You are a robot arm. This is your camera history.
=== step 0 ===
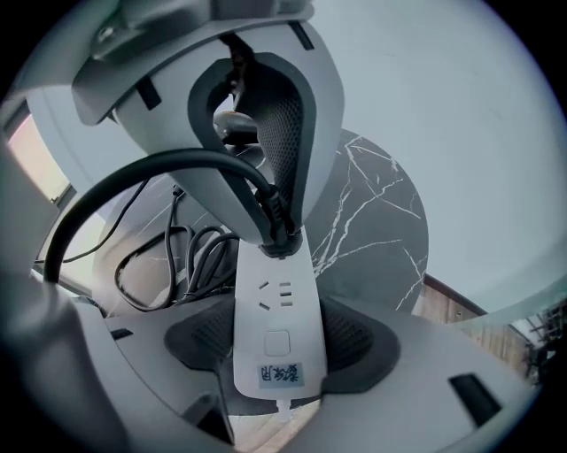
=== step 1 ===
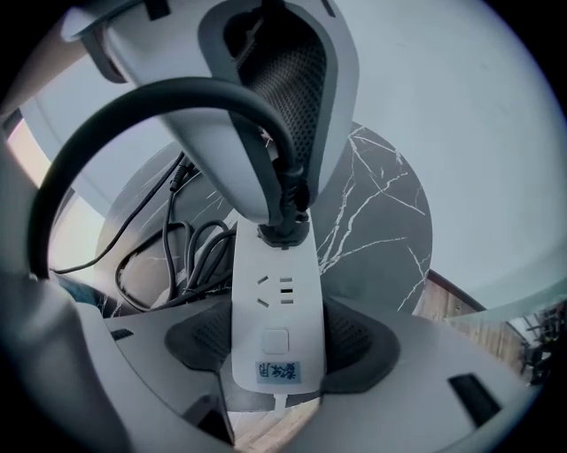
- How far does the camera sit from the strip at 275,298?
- 8.0 centimeters.
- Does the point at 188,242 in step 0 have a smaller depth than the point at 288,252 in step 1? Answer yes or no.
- No.
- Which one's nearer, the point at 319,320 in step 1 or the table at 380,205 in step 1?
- The point at 319,320 in step 1.
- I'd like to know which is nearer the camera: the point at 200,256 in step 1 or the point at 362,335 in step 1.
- The point at 362,335 in step 1.
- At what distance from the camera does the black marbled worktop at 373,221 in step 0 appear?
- 14.0 centimeters.
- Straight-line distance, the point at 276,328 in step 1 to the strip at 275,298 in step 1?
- 1.9 centimeters.
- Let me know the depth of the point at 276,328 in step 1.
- 6.8 centimeters.
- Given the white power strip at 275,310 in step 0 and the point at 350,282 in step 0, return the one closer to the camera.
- The white power strip at 275,310 in step 0.
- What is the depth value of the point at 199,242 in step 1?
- 13.2 centimeters.
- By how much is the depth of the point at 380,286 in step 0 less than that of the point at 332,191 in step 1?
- 5.9 centimeters.
